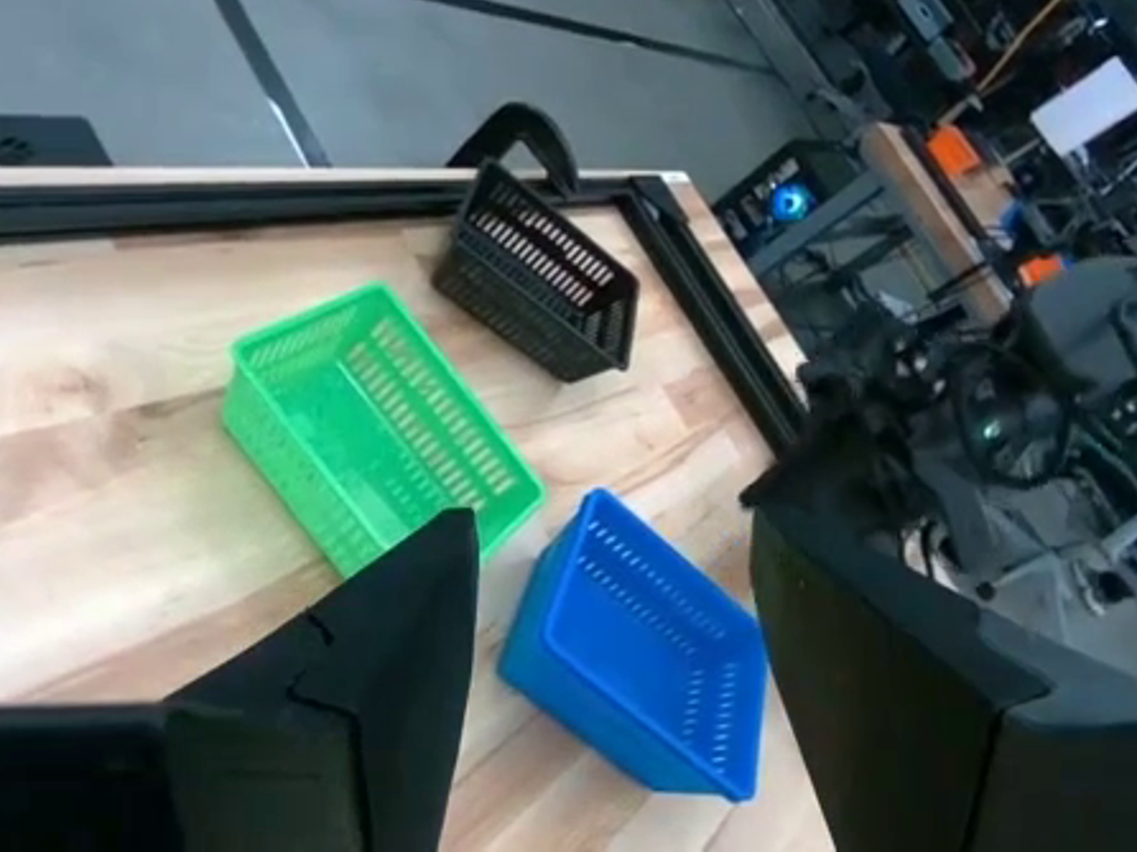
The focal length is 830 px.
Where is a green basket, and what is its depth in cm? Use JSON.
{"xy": [368, 434], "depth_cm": 47.1}
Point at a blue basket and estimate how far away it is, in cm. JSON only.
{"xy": [636, 659], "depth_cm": 50.9}
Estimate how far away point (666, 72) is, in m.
3.735
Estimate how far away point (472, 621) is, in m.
0.097
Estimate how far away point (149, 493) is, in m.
0.374
